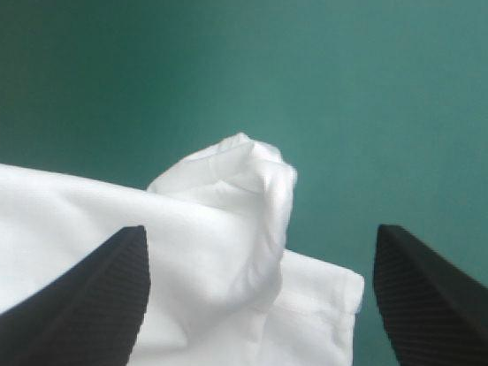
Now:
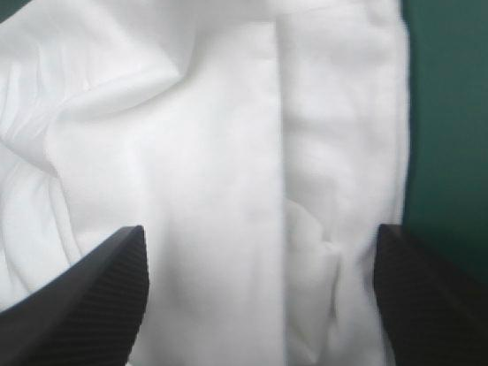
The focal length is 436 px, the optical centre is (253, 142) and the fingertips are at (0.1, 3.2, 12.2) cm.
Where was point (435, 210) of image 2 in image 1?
out of view
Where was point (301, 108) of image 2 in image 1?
out of view
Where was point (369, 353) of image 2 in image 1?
out of view
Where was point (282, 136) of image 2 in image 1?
out of view
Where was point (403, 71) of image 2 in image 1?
out of view
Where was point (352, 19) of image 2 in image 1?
[320, 331]
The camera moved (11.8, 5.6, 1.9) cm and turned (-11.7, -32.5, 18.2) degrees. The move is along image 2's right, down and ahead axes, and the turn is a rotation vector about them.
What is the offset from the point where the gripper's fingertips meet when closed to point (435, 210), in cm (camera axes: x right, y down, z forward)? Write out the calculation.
Same point in image 1: out of view, so can't triangulate
Estimated depth ~ 12.0 cm
Right of the camera = (x - centre x) * depth / focal length = (435 - 253) * 12.0 / 436 = 5.0 cm
Down from the camera = (y - centre y) * depth / focal length = (210 - 142) * 12.0 / 436 = 1.9 cm
From the fingertips = (right, down, depth) - fingertips = (5.0, 1.9, 12.0) - (0.1, 3.2, 12.2) = (4.9, -1.3, -0.2) cm
Would closing now pinch that exact spot? maybe
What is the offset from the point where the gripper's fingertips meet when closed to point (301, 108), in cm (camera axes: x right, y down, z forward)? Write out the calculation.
Same point in image 1: out of view, so can't triangulate
Estimated depth ~ 14.2 cm
Right of the camera = (x - centre x) * depth / focal length = (301 - 253) * 14.2 / 436 = 1.6 cm
Down from the camera = (y - centre y) * depth / focal length = (108 - 142) * 14.2 / 436 = -1.1 cm
From the fingertips = (right, down, depth) - fingertips = (1.6, -1.1, 14.2) - (0.1, 3.2, 12.2) = (1.5, -4.3, 2.0) cm
Would closing now pinch that exact spot? no
